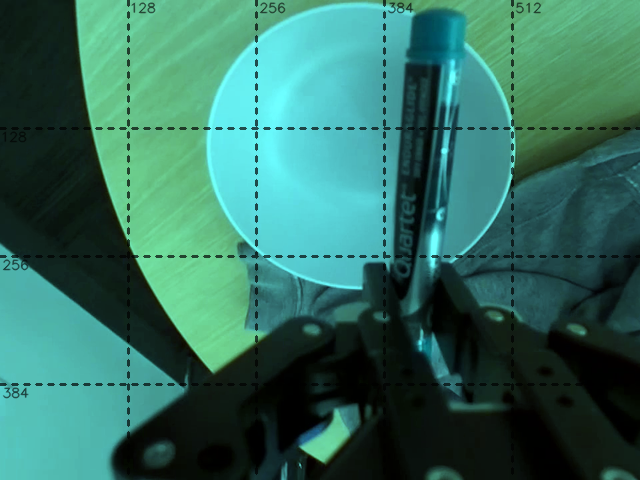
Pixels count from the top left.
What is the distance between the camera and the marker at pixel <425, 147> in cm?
13.1 cm.
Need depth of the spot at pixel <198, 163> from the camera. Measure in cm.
34.1 cm.
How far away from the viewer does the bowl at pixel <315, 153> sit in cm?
32.8 cm.
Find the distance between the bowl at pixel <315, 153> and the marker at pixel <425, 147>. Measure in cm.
20.2 cm.
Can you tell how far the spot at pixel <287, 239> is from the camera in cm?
32.4 cm.
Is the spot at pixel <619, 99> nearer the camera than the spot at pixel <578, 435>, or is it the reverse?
The spot at pixel <578, 435>.
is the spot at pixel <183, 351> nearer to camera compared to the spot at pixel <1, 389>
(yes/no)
No.
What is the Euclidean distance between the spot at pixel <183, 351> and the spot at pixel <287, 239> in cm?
126.5 cm.
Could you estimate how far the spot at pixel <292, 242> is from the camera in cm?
32.5 cm.
